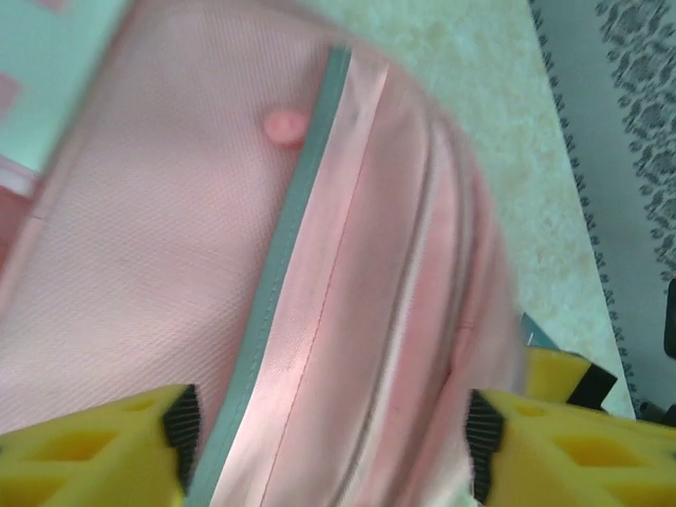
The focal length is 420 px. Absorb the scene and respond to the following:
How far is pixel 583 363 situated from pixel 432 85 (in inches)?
11.61

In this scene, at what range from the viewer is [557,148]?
0.520 meters

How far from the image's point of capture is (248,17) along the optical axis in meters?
0.310

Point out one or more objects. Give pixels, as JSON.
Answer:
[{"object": "fabric", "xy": [160, 265]}]

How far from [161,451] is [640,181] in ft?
2.094

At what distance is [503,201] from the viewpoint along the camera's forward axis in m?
0.455

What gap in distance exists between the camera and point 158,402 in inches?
3.22

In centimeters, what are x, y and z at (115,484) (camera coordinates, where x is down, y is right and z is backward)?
(3.6, -3.4, -6.5)

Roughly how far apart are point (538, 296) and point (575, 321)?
81mm

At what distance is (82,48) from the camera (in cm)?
25.5

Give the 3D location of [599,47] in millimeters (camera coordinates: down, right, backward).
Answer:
(-269, 344, -526)

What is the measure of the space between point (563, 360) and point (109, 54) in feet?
1.095

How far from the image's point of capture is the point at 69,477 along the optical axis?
5.7cm

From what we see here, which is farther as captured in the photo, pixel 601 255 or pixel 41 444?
pixel 601 255

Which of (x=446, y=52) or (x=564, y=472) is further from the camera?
(x=446, y=52)

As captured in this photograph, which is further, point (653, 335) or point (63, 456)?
point (653, 335)

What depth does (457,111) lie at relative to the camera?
42.9 cm

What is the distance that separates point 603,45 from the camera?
1.714 ft
